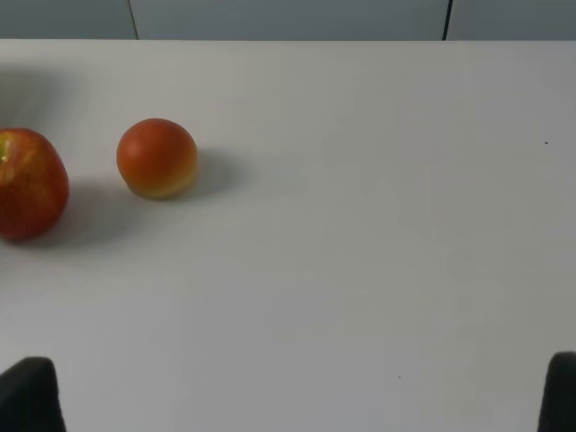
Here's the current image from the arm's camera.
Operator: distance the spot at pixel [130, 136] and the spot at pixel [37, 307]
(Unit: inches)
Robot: 5.8 in
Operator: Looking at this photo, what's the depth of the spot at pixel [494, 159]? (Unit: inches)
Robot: 21.3 in
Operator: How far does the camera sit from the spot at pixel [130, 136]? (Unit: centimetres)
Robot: 49.6 cm
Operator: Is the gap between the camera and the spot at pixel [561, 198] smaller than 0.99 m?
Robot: yes
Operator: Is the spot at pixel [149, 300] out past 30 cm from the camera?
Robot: yes
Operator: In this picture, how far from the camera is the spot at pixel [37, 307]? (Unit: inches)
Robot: 17.6 in
